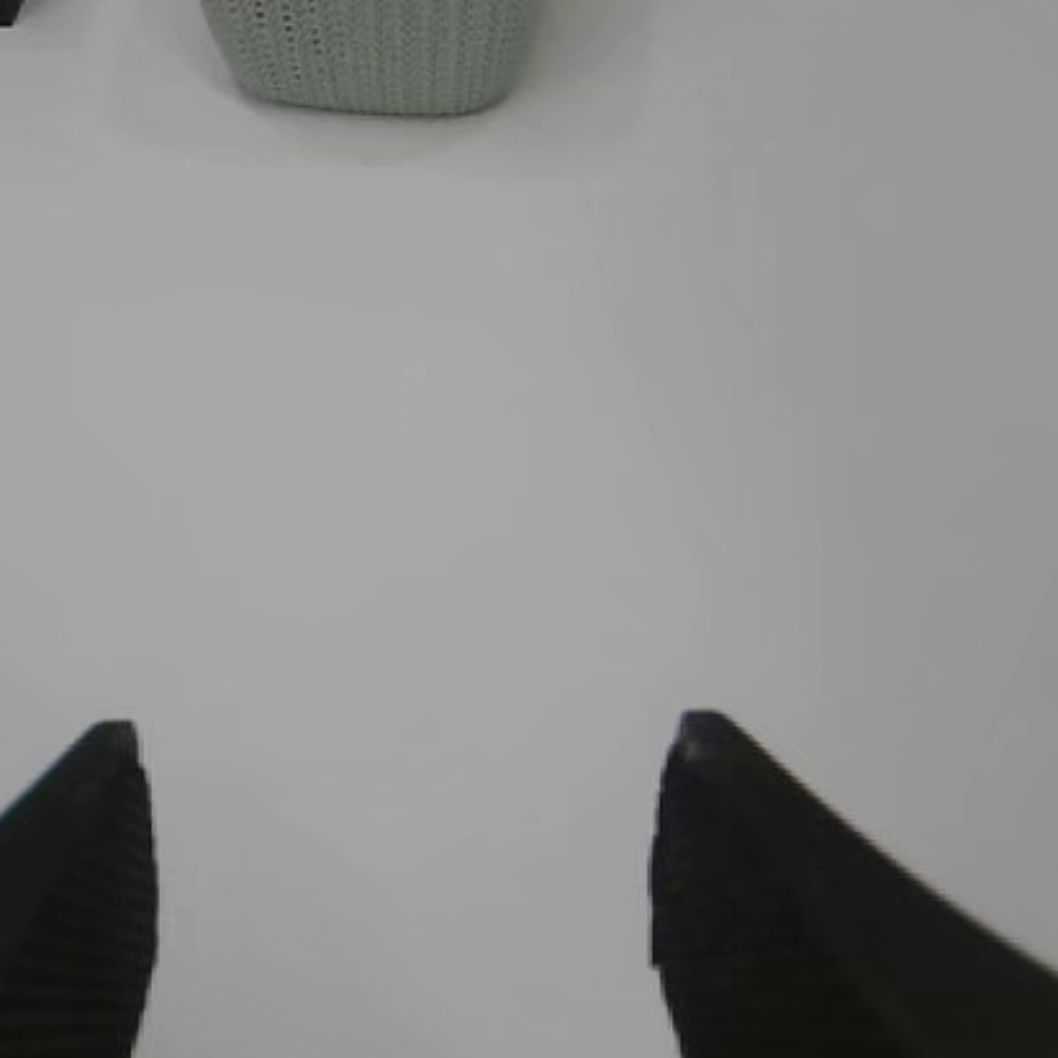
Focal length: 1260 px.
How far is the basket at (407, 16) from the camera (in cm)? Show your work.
Real size ~ 13.0 cm
Edges: (209, 17), (535, 17)
Size in pixels = 535 - 209 = 326 px
Distance from the camera = focal length * real size / size in pixels = 1260 * 13.0 / 326 = 50.2 cm
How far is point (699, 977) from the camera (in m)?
0.11
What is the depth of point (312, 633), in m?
0.38
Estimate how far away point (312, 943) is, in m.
0.33
